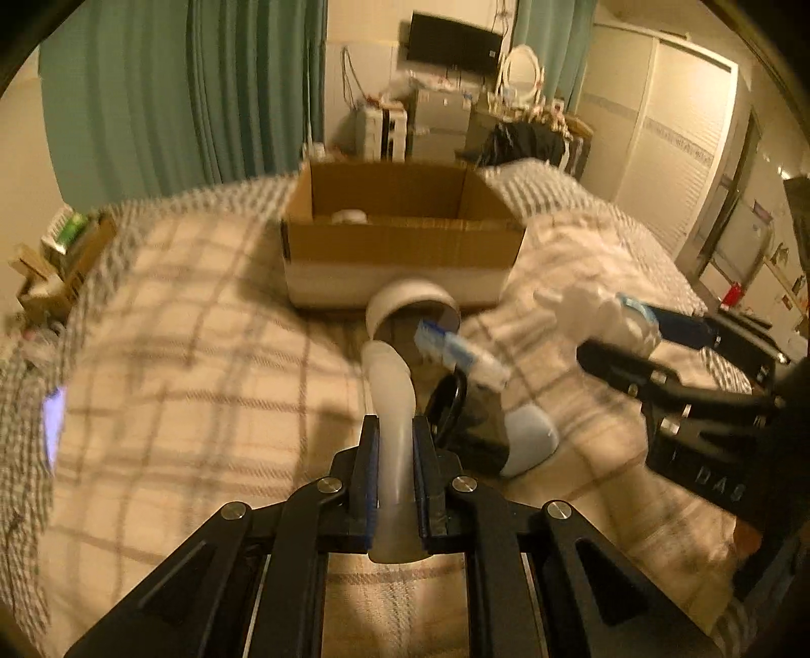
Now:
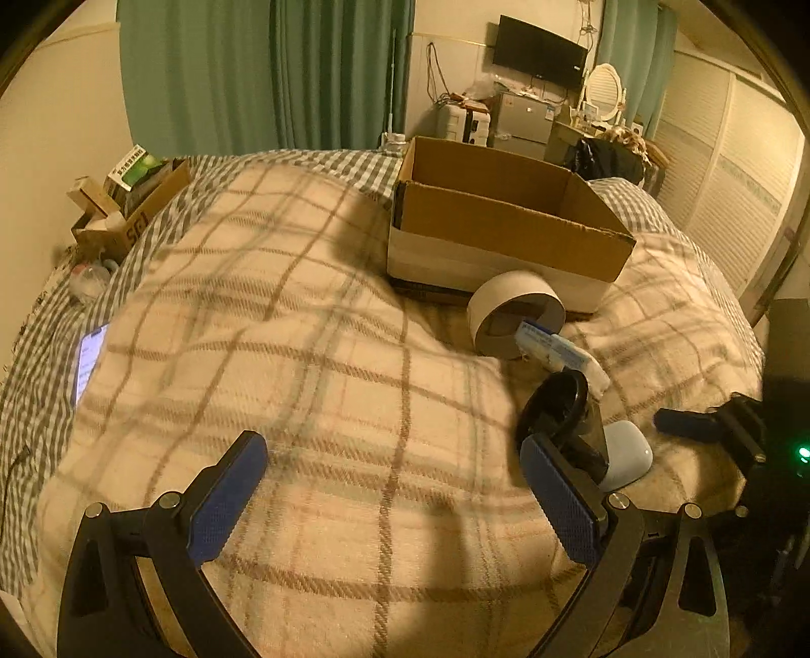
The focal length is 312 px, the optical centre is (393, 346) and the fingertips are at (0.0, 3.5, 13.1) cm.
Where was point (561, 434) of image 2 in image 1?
[447, 434]
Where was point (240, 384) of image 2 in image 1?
[171, 429]
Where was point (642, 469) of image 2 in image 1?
[547, 451]
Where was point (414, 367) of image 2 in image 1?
[310, 390]
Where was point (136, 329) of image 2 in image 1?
[88, 391]
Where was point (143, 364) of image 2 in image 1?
[98, 422]
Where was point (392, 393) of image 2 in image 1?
[291, 417]
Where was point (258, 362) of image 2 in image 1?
[183, 408]
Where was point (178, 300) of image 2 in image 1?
[116, 361]
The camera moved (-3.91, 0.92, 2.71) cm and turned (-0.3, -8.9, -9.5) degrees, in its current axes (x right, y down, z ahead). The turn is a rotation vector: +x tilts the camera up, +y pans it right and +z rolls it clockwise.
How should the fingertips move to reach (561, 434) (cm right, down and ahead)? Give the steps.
Same point in image 1: (447, 434)
Lens distortion: too large to triangulate
Depth ≈ 14.2 cm
Right of the camera ≈ 8.8 cm
Down from the camera ≈ 4.6 cm
From the fingertips = (right, down, depth) - fingertips = (8.8, 4.6, 14.2) - (0.0, 3.5, 13.1) = (8.8, 1.1, 1.1) cm
Between the fingers? no
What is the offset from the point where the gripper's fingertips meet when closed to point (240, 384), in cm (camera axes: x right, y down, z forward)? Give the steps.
Same point in image 1: (171, 429)
Lens distortion: too large to triangulate
Depth ≈ 13.7 cm
Right of the camera ≈ -7.4 cm
Down from the camera ≈ 1.8 cm
From the fingertips = (right, down, depth) - fingertips = (-7.4, 1.8, 13.7) - (0.0, 3.5, 13.1) = (-7.4, -1.7, 0.6) cm
Between the fingers? no
